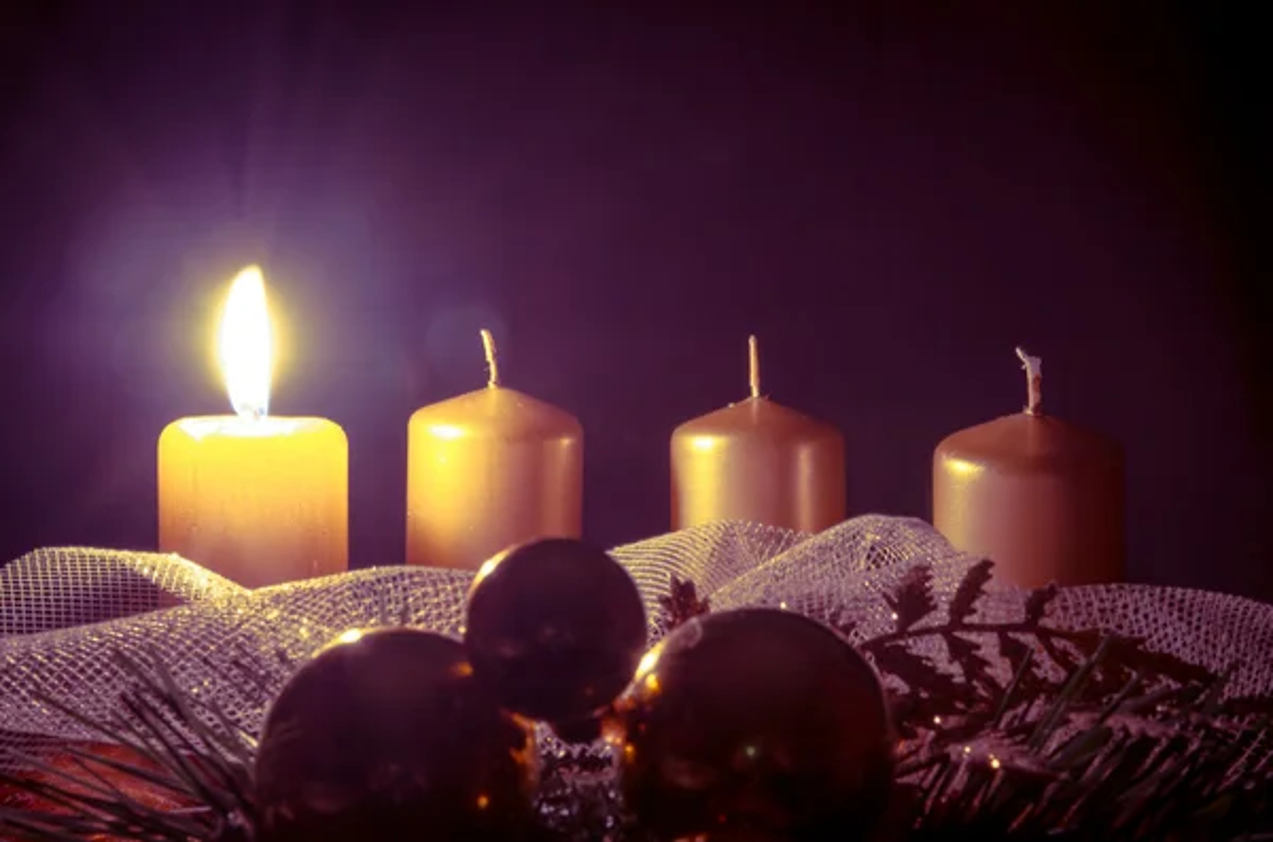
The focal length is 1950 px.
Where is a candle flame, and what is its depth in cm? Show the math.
Pixel: (247, 344)
Edges: (247, 268), (249, 416)
Size in the image = √((249 − 247)² + (416 − 268)²) = 148 px
True size ≈ 4.4 cm
Distance from the camera = focal length × true size / size in the image = 1950 × 4.4 / 148 = 58.0 cm
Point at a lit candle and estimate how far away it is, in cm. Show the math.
Pixel: (253, 471)
Edges: (240, 272), (266, 582)
Size in the image = √((266 − 240)² + (582 − 272)²) = 311 px
True size ≈ 8.9 cm
Distance from the camera = focal length × true size / size in the image = 1950 × 8.9 / 311 = 55.8 cm
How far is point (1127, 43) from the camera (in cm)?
64.2
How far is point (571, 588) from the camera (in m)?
0.319
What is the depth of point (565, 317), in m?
0.670
